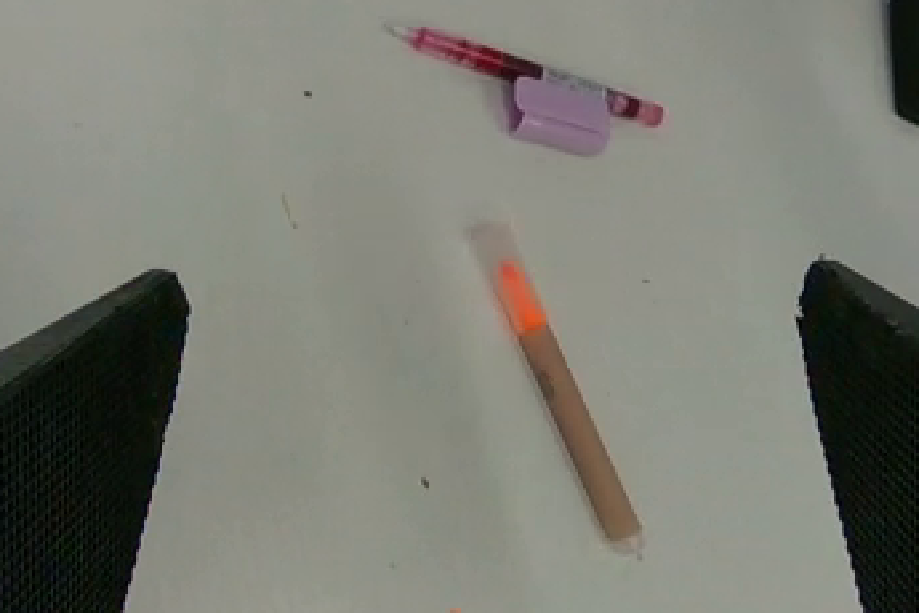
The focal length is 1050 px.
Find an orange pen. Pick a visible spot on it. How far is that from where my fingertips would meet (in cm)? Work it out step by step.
Where the fingertips would meet: pixel (486, 289), depth ≈ 14.9 cm
Orange pen: pixel (496, 249), depth ≈ 37.8 cm
Ahead = object depth - fingertip depth = 37.8 - 14.9 = 22.9 cm
Right of the fingertips ≈ 0.1 cm
Down from the fingertips ≈ 1.4 cm
Straight-line distance = √(ahead² + right² + down²) = √(22.9² + 0.1² + 1.4²) = 22.9 cm
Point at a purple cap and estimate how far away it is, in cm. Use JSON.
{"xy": [555, 115], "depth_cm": 39.6}
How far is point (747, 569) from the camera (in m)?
0.374
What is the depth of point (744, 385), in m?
0.407
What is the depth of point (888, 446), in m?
0.114
